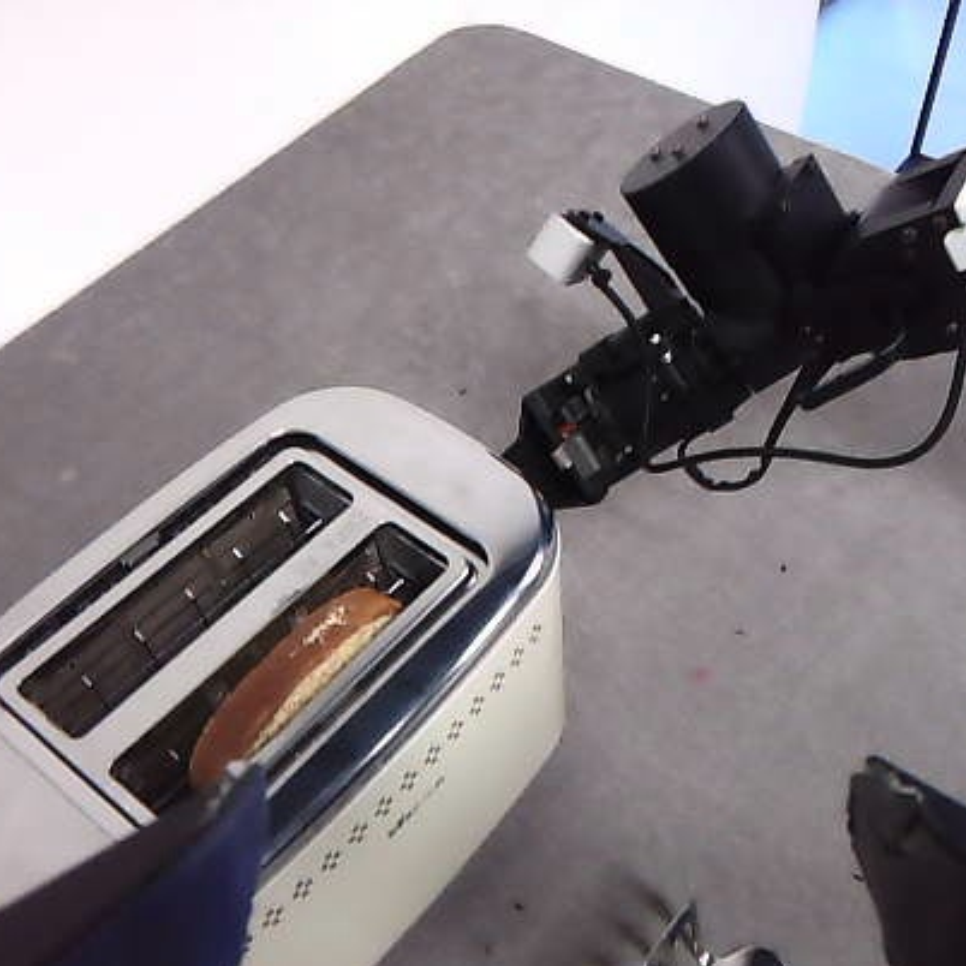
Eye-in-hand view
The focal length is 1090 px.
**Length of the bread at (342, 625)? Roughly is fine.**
4 inches

